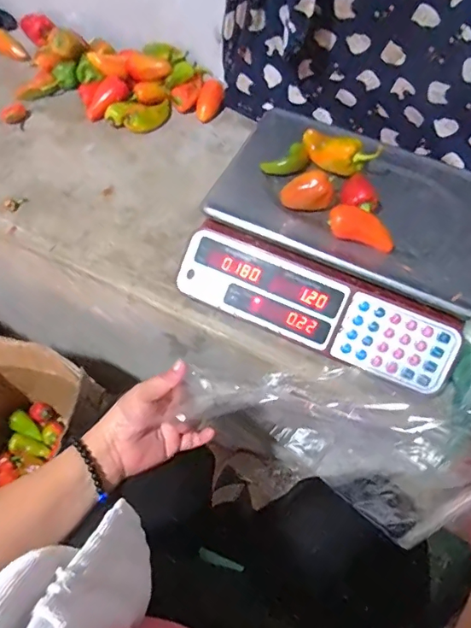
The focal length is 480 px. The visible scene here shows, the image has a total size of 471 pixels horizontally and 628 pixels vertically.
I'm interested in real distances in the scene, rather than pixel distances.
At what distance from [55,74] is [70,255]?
382 millimetres

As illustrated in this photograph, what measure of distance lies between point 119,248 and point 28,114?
1.104 feet

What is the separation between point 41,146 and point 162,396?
0.528 meters

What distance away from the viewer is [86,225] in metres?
0.708

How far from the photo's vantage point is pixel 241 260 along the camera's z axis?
600mm

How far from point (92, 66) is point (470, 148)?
0.634 meters

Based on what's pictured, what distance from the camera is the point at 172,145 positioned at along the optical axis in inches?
31.44

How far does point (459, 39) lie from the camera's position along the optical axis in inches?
23.84

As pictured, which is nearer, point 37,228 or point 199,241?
point 199,241

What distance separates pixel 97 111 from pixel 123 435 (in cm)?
59.0

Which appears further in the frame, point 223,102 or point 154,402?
point 223,102

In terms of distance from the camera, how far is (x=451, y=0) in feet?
1.880

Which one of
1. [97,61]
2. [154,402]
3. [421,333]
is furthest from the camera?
[97,61]

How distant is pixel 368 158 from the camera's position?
1.926ft

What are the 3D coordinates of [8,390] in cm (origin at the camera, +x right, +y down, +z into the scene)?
(-43.0, 14.6, 91.2)

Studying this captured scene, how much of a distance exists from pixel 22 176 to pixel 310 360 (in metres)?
0.528

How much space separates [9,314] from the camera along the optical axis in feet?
3.401

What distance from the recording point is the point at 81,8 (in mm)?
909

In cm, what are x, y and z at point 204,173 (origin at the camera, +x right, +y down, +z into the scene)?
(-5.0, -22.4, 77.0)

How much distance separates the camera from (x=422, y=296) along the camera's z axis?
0.552 m

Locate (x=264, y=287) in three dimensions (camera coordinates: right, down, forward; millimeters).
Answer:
(36, -33, 594)

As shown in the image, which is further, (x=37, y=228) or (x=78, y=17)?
(x=78, y=17)

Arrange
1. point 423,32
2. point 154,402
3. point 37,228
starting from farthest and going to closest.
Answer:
point 37,228 → point 423,32 → point 154,402
